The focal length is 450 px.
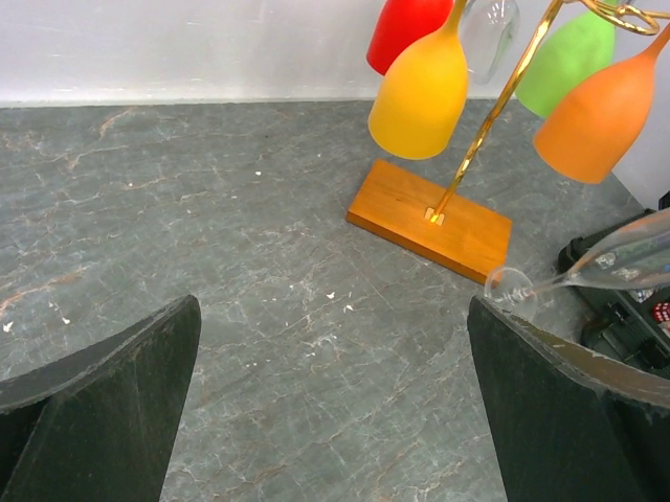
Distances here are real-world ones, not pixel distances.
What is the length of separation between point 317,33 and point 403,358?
19.18 inches

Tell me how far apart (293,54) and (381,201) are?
279 millimetres

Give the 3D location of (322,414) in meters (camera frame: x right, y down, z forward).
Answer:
(-0.012, 0.158, 0.436)

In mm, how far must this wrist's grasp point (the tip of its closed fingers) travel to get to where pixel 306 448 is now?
312

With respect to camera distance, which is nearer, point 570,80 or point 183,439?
point 183,439

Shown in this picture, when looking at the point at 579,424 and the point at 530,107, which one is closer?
the point at 579,424

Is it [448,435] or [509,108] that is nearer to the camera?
[448,435]

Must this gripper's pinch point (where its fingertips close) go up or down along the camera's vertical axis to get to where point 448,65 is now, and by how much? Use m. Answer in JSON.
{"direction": "up", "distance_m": 0.173}

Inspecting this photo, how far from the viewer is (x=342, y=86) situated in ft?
2.47

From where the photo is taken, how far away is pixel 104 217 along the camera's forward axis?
0.51 m

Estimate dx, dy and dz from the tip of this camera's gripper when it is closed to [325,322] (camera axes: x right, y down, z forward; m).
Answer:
(-0.012, 0.059, 0.346)

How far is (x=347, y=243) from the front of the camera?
56.9 centimetres

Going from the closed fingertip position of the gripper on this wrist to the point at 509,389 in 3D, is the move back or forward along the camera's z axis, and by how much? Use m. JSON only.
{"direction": "back", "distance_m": 0.036}

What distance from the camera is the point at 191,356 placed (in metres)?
0.14

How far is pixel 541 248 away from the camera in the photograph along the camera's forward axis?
0.64 m

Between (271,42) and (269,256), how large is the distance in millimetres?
337

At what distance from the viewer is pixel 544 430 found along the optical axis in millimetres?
94

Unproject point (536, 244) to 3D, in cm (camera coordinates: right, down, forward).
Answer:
(29.1, -1.0, 64.7)

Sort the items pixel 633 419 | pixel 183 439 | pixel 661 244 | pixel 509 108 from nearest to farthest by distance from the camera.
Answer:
1. pixel 633 419
2. pixel 661 244
3. pixel 183 439
4. pixel 509 108

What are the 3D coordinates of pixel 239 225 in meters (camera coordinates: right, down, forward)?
(-0.115, -0.031, 0.548)

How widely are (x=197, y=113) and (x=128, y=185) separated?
0.17 meters

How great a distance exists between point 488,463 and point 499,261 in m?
0.25

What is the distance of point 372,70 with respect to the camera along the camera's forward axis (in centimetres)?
75.4

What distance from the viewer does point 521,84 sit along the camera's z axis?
1.681ft

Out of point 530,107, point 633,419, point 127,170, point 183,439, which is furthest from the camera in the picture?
point 127,170

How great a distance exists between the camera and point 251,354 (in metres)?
0.46

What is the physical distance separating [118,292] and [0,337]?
0.10 meters
